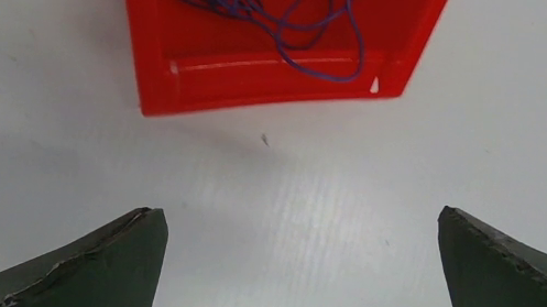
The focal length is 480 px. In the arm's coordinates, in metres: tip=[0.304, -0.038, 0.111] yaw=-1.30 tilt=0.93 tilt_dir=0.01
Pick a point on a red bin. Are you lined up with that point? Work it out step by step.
Red bin: pixel (206, 57)
Spot straight below the gripper: (243, 200)
Error right in the picture ~ -0.024 m
Error up in the picture ~ 0.059 m
Picture right, in the arm's axes = (cos(yaw), sin(yaw)) = (cos(-1.30), sin(-1.30)) = (0.267, -0.964)
Picture up, in the arm's axes = (-sin(yaw), cos(yaw)) = (0.964, 0.267)
Move = error right * picture right + error up * picture up = -0.024 * (0.267, -0.964) + 0.059 * (0.964, 0.267) = (0.050, 0.039) m
New position = tip + move = (0.304, -0.038) + (0.050, 0.039) = (0.354, 0.001) m
Length of the move = sqrt(0.050**2 + 0.039**2) = 0.063 m
Lined up (within 0.02 m)? 0.063 >= 0.02, so no
